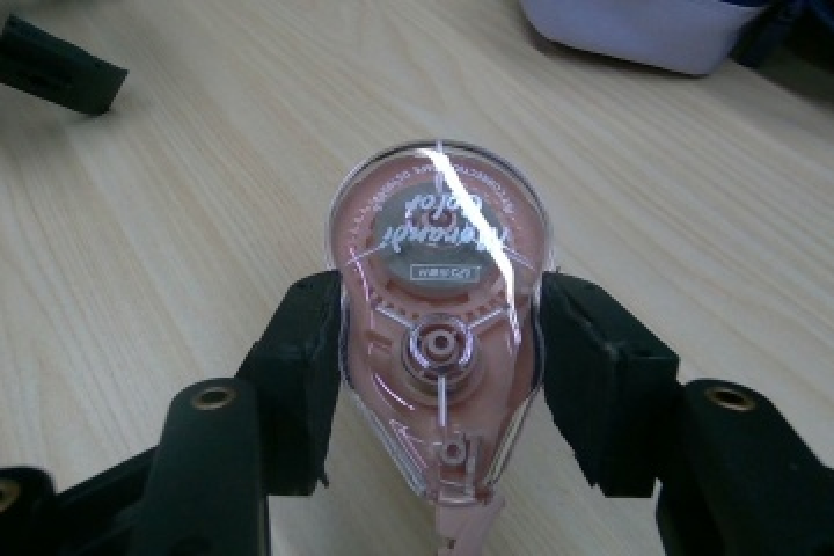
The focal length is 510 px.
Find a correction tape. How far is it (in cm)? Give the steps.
Pixel: (436, 225)
Edge pixels: (437, 142), (437, 506)
Size in pixels = 506 - 142 = 364 px
Physical size ≈ 7.0 cm
Distance from the camera = focal length * physical size / size in pixels = 510 * 7.0 / 364 = 9.8 cm
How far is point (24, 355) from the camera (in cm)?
15.6
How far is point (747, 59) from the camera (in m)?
0.227
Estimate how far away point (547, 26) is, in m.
0.224
